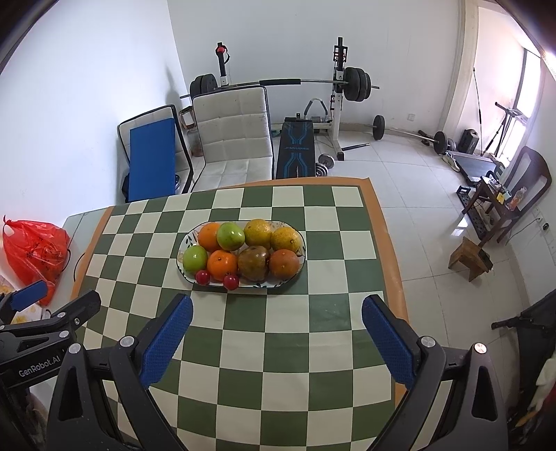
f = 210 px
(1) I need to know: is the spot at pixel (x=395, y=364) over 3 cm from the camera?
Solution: yes
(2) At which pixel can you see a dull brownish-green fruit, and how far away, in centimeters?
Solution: (x=253, y=263), 37.2 cm
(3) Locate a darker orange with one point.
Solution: (x=283, y=264)
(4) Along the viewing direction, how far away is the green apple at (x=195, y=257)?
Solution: 39.7 cm
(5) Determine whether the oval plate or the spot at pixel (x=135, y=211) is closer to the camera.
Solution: the oval plate
